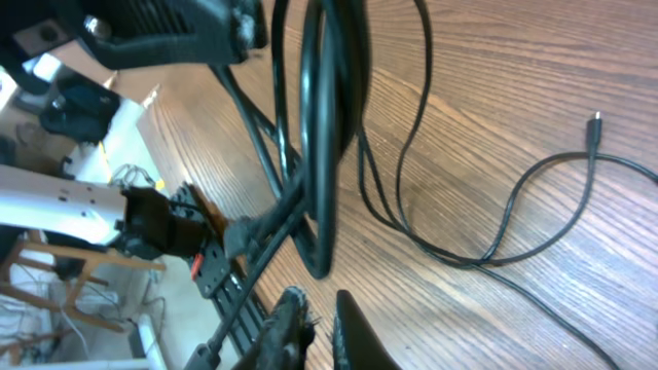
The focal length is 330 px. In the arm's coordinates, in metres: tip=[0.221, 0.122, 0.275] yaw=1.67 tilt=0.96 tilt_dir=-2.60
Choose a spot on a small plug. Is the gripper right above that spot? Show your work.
Small plug: pixel (594, 123)
Spot straight below the gripper: (479, 320)
Gap right in the picture ≈ 0.134 m
Gap up in the picture ≈ 0.178 m
Picture right, in the arm's axes = (cos(yaw), sin(yaw)) = (cos(1.67), sin(1.67)) = (-0.099, 0.995)
Picture up, in the arm's axes = (-sin(yaw), cos(yaw)) = (-0.995, -0.099)
Move = gap right × picture right + gap up × picture up = 0.134 × (-0.099, 0.995) + 0.178 × (-0.995, -0.099) = (-0.190, 0.116) m
Goal = tip + move = (0.221, 0.122) + (-0.190, 0.116) = (0.031, 0.238) m
Distance to move = √((-0.190)² + 0.116²) = 0.223 m
Lined up (within 0.02 m)? 0.223 ≥ 0.02, so no
